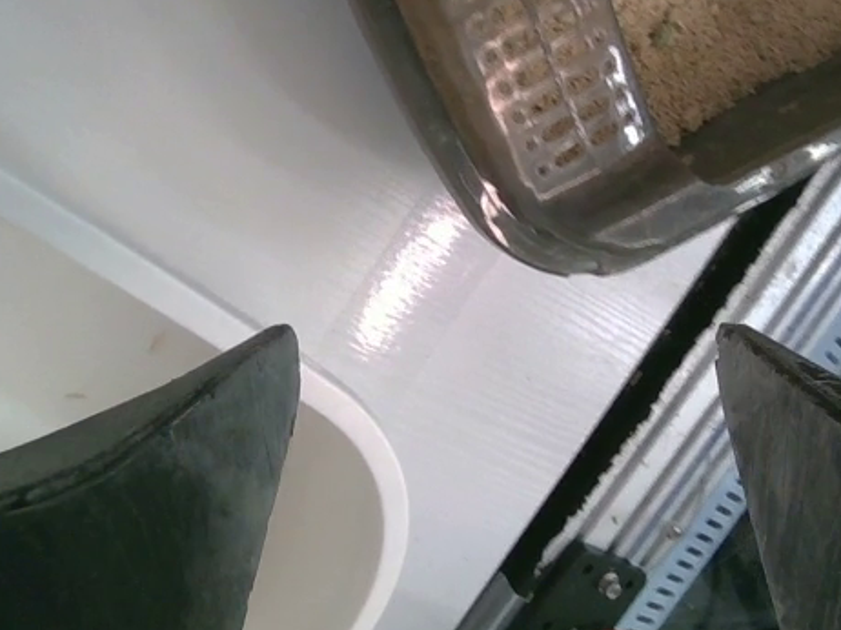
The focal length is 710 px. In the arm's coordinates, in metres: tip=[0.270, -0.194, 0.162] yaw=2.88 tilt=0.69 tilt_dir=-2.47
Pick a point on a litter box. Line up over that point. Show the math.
Litter box: at (561, 166)
Going straight down, the gripper lands at: (341, 189)
Offset right in the image ≈ 0.056 m
Offset up in the image ≈ 0.017 m
Image right, in the arm's axes = (cos(yaw), sin(yaw)) = (cos(2.88), sin(2.88)) = (-0.966, 0.259)
Image up, in the arm's axes = (-sin(yaw), cos(yaw)) = (-0.259, -0.966)
Move = offset right × image right + offset up × image up = 0.056 × (-0.966, 0.259) + 0.017 × (-0.259, -0.966) = (-0.058, -0.002) m
New position = tip + move = (0.270, -0.194) + (-0.058, -0.002) = (0.212, -0.196) m
Length of the move = √((-0.058)² + (-0.002)²) = 0.058 m
Lined up to begin with (within 0.02 m)? 0.058 ≥ 0.02, so no
